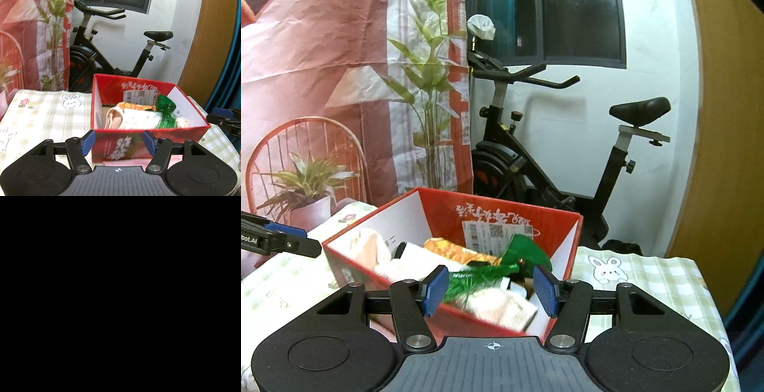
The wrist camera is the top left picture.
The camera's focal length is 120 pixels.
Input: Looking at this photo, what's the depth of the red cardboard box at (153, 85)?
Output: 16.5in
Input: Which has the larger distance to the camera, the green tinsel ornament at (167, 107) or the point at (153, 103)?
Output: the point at (153, 103)
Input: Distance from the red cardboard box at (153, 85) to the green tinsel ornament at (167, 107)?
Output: 3.9in
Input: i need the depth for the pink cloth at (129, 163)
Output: 9.6in
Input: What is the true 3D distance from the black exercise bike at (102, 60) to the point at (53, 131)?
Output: 32.9in
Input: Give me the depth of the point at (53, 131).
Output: 12.0in
